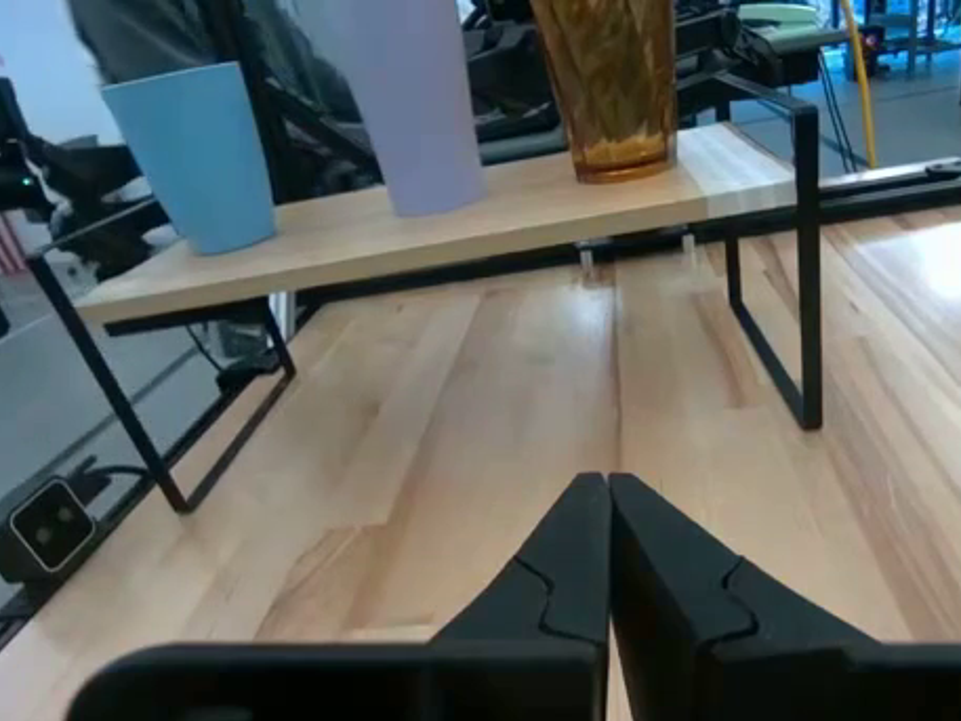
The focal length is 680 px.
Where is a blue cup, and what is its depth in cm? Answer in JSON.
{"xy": [183, 112], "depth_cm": 37.3}
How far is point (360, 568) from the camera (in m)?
0.36
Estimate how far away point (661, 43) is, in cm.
36.9
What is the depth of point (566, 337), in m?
0.57
